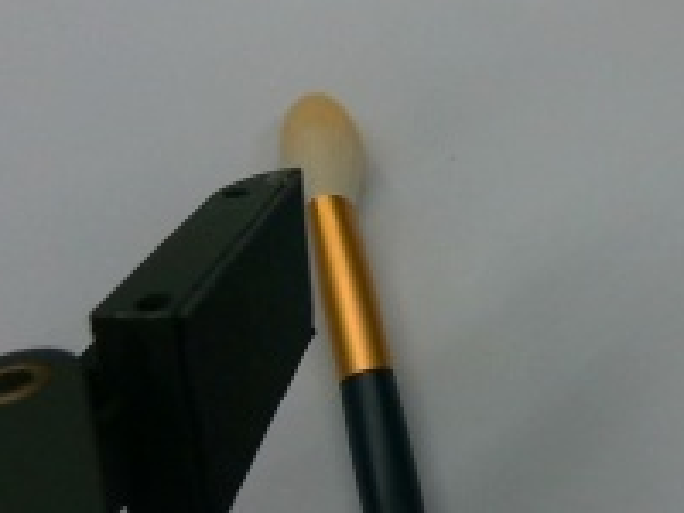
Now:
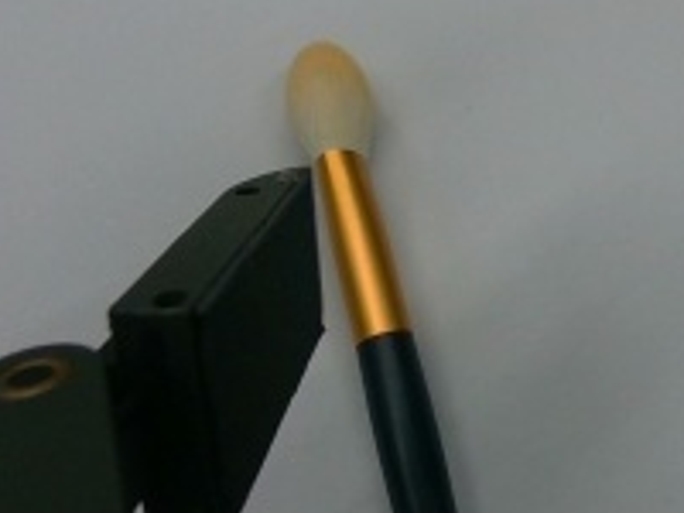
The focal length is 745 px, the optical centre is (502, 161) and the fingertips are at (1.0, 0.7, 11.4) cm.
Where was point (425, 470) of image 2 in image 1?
[403, 502]
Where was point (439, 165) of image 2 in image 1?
[425, 212]
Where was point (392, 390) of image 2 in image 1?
[373, 425]
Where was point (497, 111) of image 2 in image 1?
[483, 162]
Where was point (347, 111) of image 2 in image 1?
[338, 159]
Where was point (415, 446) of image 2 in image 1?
[393, 479]
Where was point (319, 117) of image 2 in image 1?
[311, 164]
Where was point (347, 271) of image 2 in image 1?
[333, 310]
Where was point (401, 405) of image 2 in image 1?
[381, 439]
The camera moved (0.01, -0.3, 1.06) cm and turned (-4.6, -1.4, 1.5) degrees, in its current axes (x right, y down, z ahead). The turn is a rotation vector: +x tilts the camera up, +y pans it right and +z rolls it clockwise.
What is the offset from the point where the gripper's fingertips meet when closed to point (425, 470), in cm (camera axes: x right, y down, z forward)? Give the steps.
Same point in image 1: (403, 502)
Lens distortion: small
Corrected for the turn = (403, 502) rotated by (4.6, 1.4, -1.5) degrees = (432, 433)
Shift in y = 433 − 470 = -37 px
Pixels from centre = 433 − 161 = 272 px
Depth = (focal length × move down − pixels from centre × move ahead) ÷ shift = (745 × (-0.3) − 272 × 1.06) ÷ (-37) = (-223.5 − 288.32) ÷ (-37) = -511.82 ÷ (-37) = 13.8 cm
Right of the camera = (x − centre x) × depth ÷ focal length = (425 − 502) × 13.8 ÷ 745 = -1.4 cm
Down from the camera = (y − centre y) × depth ÷ focal length = (470 − 161) × 13.8 ÷ 745 = 5.7 cm
From the fingertips = (right, down, depth) − fingertips = (-1.4, 5.7, 13.8) − (1.0, 0.7, 11.4) = (-2.4, 5.0, 2.4) cm
Is that point where the fingertips would close? no
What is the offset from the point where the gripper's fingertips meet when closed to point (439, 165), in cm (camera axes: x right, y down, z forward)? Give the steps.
Same point in image 1: (425, 212)
Lens distortion: small
Corrected for the turn = (425, 212) rotated by (4.6, 1.4, -1.5) degrees = (444, 154)
Shift in y = 154 − 165 = -11 px
Pixels from centre = 154 − 161 = -7 px
Depth = (focal length × move down − pixels from centre × move ahead) ÷ shift = (745 × (-0.3) − (-7) × 1.06) ÷ (-11) = (-223.5 − (-7.42)) ÷ (-11) = -216.08 ÷ (-11) = 19.6 cm
Right of the camera = (x − centre x) × depth ÷ focal length = (439 − 502) × 19.6 ÷ 745 = -1.7 cm
Down from the camera = (y − centre y) × depth ÷ focal length = (165 − 161) × 19.6 ÷ 745 = 0.1 cm
From the fingertips = (right, down, depth) − fingertips = (-1.7, 0.1, 19.6) − (1.0, 0.7, 11.4) = (-2.7, -0.6, 8.2) cm
Is that point where the fingertips would close? no
